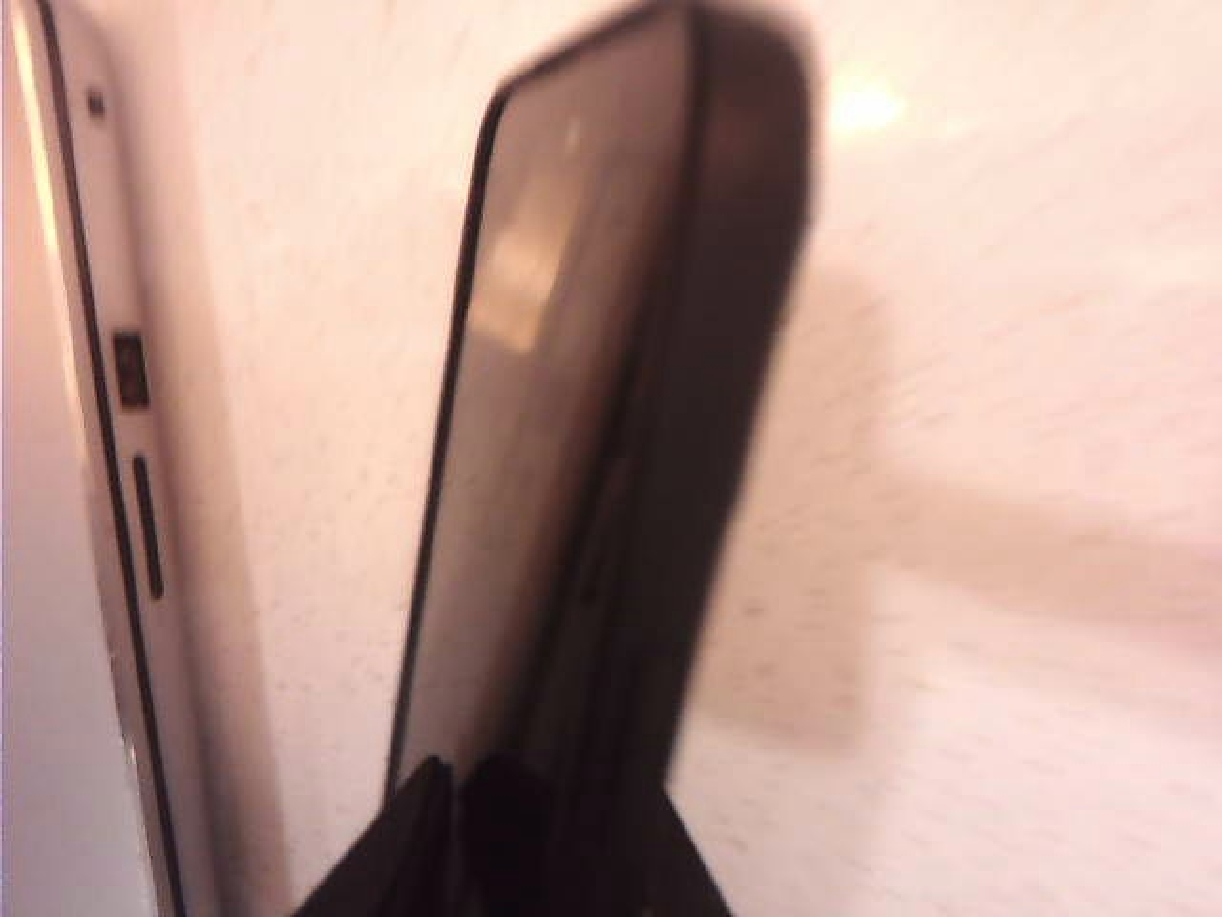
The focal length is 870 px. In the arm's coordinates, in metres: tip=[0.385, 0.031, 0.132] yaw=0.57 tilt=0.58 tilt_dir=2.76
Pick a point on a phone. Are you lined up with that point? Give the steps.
Phone: at (69, 100)
Spot straight below the gripper: (659, 678)
Error right in the image ≈ -0.099 m
Error up in the image ≈ 0.090 m
Image right, in the arm's axes = (cos(yaw), sin(yaw)) = (cos(0.57), sin(0.57)) = (0.842, 0.540)
Image up, in the arm's axes = (-sin(yaw), cos(yaw)) = (-0.540, 0.842)
Move = error right × image right + error up × image up = -0.099 × (0.842, 0.540) + 0.090 × (-0.540, 0.842) = (-0.132, 0.022) m
New position = tip + move = (0.385, 0.031) + (-0.132, 0.022) = (0.253, 0.053) m
Distance to move = √((-0.132)² + 0.022²) = 0.134 m
Lined up (within 0.02 m)? 0.134 ≥ 0.02, so no
